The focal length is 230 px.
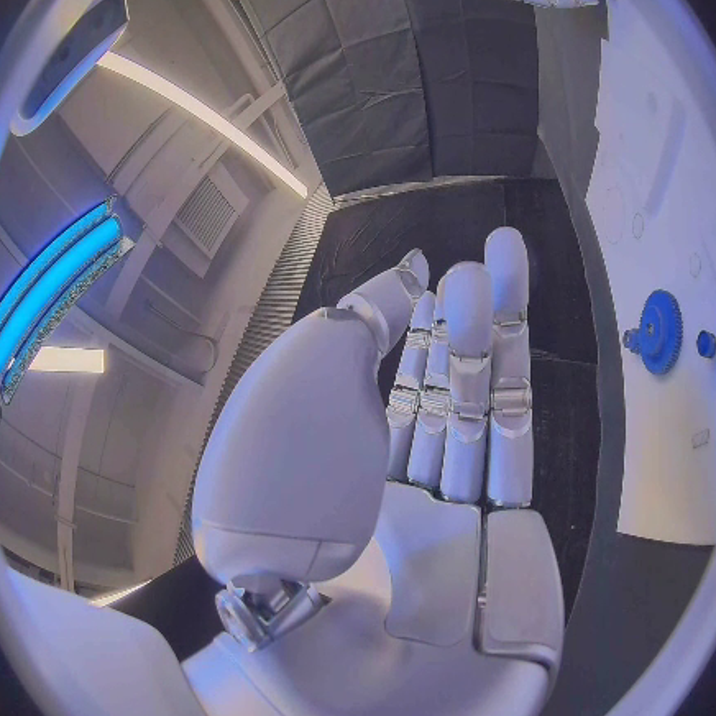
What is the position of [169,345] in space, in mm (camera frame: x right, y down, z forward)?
(-1369, -62, 1286)

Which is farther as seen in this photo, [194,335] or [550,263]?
[194,335]

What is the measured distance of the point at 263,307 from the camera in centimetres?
135.3

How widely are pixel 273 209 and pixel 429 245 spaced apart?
1.61 m

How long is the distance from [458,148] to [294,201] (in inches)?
56.71

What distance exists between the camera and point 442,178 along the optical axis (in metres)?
1.19

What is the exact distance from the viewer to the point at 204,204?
1.39 meters

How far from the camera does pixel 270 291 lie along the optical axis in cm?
138.9

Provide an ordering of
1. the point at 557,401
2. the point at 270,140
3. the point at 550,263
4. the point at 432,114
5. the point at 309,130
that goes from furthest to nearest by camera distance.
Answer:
the point at 270,140, the point at 309,130, the point at 432,114, the point at 550,263, the point at 557,401

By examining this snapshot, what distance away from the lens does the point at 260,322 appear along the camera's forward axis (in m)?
1.31

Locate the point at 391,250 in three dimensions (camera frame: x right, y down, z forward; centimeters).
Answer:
(17.3, -44.8, 109.2)

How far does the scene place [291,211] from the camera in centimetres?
175.5

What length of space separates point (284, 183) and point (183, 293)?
106.0 centimetres

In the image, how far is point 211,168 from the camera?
1.37m

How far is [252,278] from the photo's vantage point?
161.5 cm

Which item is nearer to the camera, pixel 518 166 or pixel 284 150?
pixel 518 166

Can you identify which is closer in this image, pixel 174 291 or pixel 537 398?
pixel 537 398

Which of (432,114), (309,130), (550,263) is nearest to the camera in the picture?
(550,263)

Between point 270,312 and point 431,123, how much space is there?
1.32 meters

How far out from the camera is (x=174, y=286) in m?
1.32

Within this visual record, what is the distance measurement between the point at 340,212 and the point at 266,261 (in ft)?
2.16

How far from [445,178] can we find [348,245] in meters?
0.73

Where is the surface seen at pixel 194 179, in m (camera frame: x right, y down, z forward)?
(-1.240, -1.059, 1.205)
